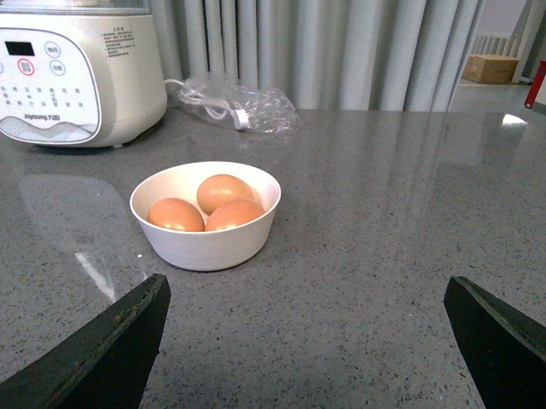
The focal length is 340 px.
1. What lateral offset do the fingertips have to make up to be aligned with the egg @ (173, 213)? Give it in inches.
Probably 3.3 in to the left.
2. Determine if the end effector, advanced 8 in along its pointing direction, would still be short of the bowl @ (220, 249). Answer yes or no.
no
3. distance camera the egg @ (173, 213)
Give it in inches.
Approximately 10.0 in.
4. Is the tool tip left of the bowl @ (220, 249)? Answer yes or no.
no
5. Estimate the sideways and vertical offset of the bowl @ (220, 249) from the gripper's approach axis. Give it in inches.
Move the gripper 1.8 in to the left and 2.9 in down.
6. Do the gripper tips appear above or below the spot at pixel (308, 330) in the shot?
In the shot, the gripper tips are above the spot at pixel (308, 330).
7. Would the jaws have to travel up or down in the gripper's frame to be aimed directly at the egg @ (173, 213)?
In the gripper's frame, pointing straight at the egg @ (173, 213) requires the gripper to move down.
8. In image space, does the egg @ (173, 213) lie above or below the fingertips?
In the photo, the egg @ (173, 213) is above the fingertips.
